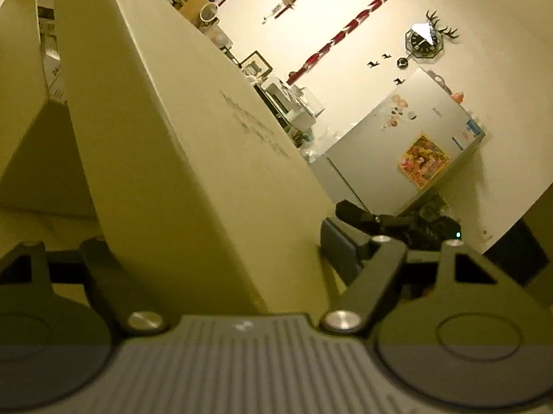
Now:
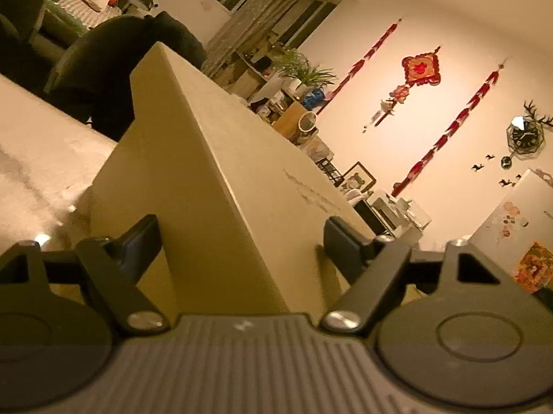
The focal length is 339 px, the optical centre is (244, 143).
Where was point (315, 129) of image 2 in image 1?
[215, 19]
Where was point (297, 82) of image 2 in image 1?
out of view
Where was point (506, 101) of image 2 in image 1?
[408, 8]
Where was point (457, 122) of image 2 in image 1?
[357, 20]
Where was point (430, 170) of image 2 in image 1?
[325, 62]
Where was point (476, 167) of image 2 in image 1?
[371, 64]
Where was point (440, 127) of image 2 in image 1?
[339, 24]
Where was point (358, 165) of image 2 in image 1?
[255, 53]
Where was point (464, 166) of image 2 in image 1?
[360, 61]
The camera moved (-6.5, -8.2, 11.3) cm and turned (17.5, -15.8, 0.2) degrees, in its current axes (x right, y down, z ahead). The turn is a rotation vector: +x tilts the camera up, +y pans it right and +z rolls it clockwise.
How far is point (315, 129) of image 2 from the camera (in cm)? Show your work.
Same point in image 1: (215, 19)
Lens distortion: too large to triangulate
Depth by eye ~ 347.6 cm
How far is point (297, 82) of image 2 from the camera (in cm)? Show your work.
Same point in image 1: out of view, so can't triangulate
Depth by eye ~ 362.0 cm
